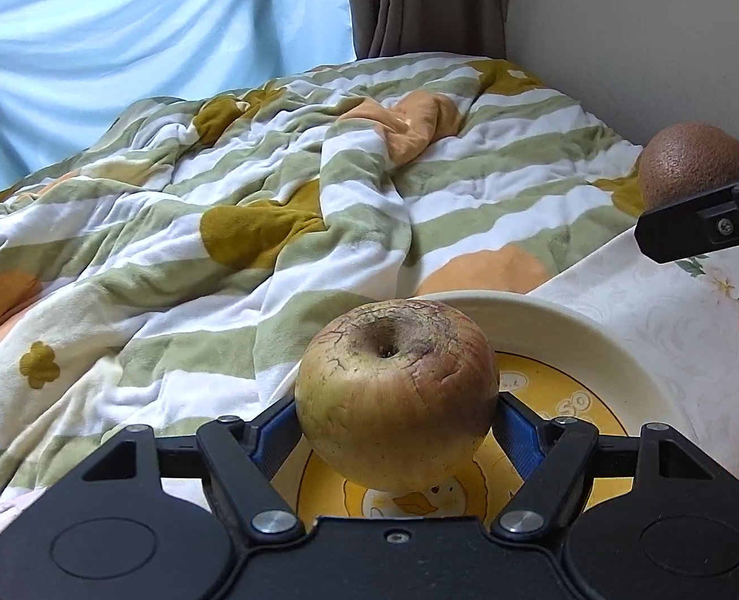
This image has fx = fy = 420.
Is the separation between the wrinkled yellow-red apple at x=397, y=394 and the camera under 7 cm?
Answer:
no
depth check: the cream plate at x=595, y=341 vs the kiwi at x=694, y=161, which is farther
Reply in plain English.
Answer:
Between the cream plate at x=595, y=341 and the kiwi at x=694, y=161, the object deeper in the scene is the cream plate.
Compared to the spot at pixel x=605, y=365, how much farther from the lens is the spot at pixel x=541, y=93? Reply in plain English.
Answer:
The distance from the camera to the spot at pixel x=541, y=93 exceeds that to the spot at pixel x=605, y=365 by 58.7 cm.
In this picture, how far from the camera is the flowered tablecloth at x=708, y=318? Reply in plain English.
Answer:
From the viewpoint of this photo, the flowered tablecloth at x=708, y=318 is 20.8 cm away.
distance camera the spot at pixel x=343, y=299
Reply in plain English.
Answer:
The z-distance from the camera to the spot at pixel x=343, y=299 is 40.2 cm.
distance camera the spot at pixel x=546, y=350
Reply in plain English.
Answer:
From where the picture was taken, the spot at pixel x=546, y=350 is about 19.3 cm away.
